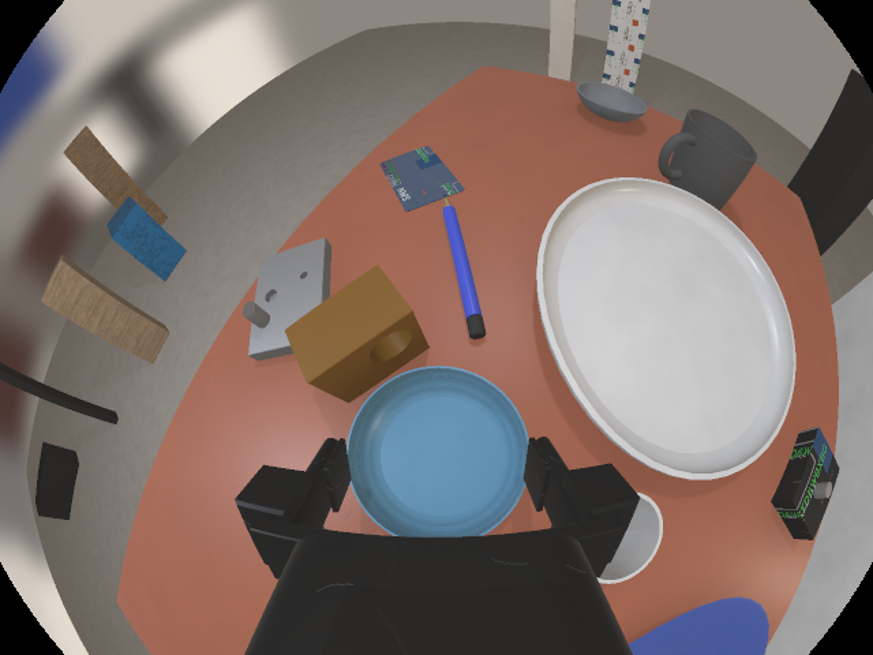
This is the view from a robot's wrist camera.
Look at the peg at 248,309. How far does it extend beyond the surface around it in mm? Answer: Around 19 mm.
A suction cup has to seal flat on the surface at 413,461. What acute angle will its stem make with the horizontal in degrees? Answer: Around 90°.
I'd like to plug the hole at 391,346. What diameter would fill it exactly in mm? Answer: Around 25 mm.
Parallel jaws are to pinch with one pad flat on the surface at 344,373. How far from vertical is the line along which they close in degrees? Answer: Around 90°.
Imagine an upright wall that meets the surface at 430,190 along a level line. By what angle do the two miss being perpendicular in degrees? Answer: Around 0°.
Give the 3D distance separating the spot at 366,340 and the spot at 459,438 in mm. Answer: Around 72 mm.
